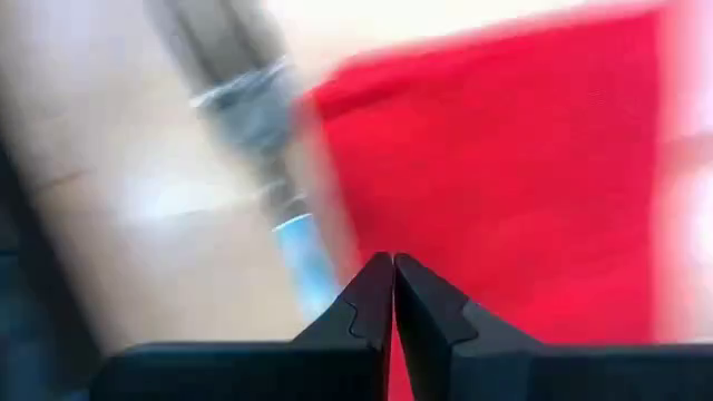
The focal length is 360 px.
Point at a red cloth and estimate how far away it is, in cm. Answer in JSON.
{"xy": [491, 133], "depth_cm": 12.9}
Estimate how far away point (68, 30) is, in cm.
11.6
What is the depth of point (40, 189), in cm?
12.9
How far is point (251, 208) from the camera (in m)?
0.136
